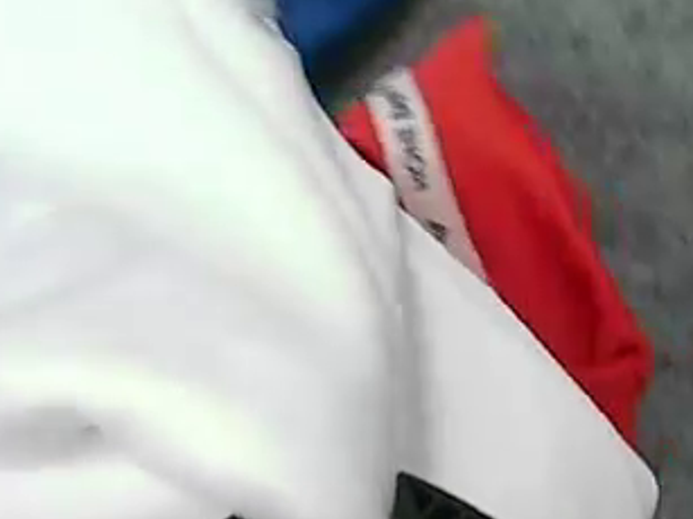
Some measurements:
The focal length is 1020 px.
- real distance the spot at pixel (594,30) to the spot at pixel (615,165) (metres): 0.038
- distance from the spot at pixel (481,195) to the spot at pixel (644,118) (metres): 0.070
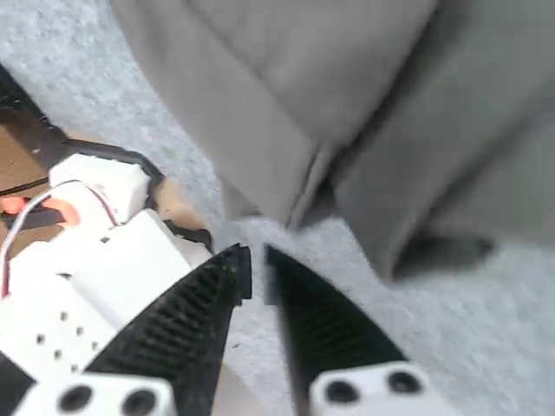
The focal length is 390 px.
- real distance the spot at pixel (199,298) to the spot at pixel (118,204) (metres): 0.114
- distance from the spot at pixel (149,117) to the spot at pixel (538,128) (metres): 0.147
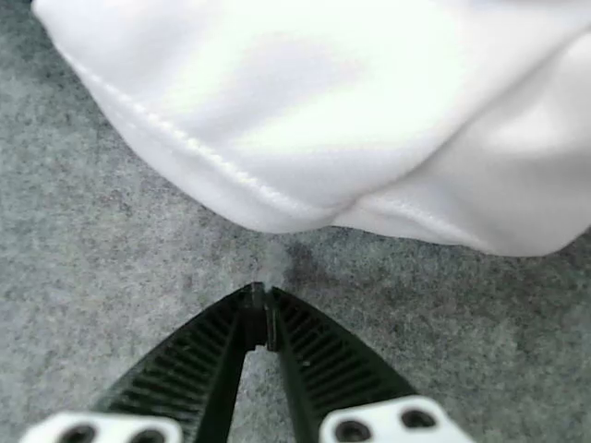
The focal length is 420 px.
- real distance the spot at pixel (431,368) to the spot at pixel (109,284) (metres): 0.106
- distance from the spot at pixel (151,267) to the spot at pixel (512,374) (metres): 0.116
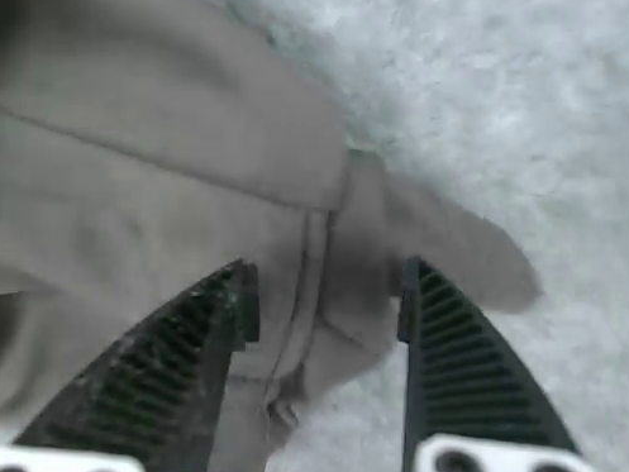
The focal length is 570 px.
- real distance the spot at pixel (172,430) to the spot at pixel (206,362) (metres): 0.018
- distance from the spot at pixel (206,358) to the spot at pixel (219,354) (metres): 0.009
